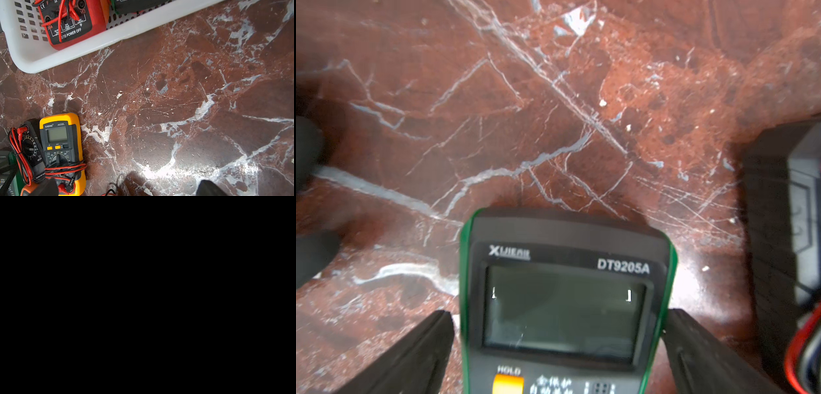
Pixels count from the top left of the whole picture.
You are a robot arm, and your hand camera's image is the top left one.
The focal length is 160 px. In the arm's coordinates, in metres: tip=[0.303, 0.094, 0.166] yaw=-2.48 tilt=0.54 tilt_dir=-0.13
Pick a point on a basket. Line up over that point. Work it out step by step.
Basket: at (185, 9)
Where the gripper would land: (167, 123)
Offset right in the image ~ 0.026 m
Offset up in the image ~ 0.114 m
Image right, in the arm's axes = (cos(yaw), sin(yaw)) = (cos(-2.48), sin(-2.48)) = (-0.789, -0.614)
Image up, in the arm's axes = (-sin(yaw), cos(yaw)) = (0.614, -0.789)
Move = offset right * image right + offset up * image up = 0.026 * (-0.789, -0.614) + 0.114 * (0.614, -0.789) = (0.049, -0.106) m
Target = tip + move = (0.303, 0.094) + (0.049, -0.106) = (0.352, -0.012) m
Distance to move = sqrt(0.049**2 + (-0.106)**2) = 0.117 m
Lined up before moving (within 0.02 m)? 0.117 >= 0.02, so no
